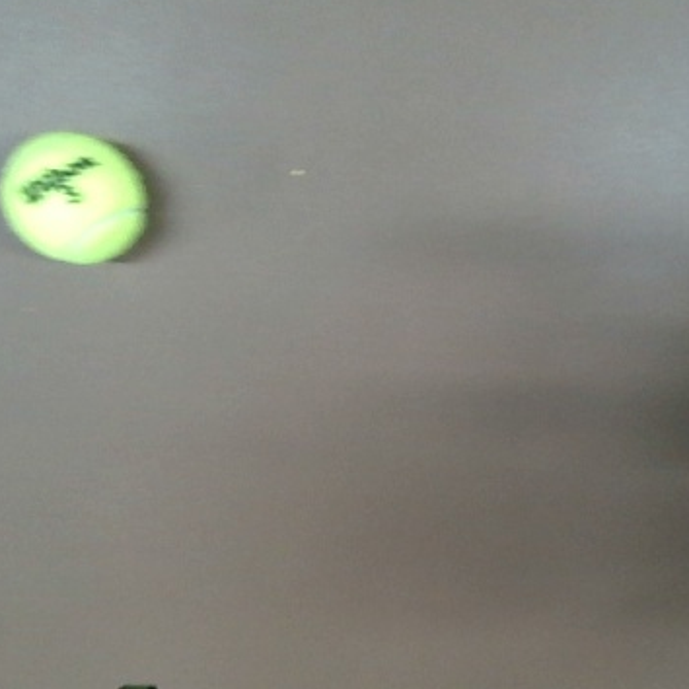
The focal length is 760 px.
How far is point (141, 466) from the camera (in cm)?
49.8
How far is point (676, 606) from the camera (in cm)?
61.7
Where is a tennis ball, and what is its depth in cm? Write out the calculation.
Position in the image: (71, 193)
Edges: (72, 133), (72, 261)
Span in the image = 261 − 133 = 128 px
Real span ≈ 6.5 cm
Distance = focal length × real span ÷ span in the image = 760 × 6.5 ÷ 128 = 38.6 cm
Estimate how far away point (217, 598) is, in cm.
54.2
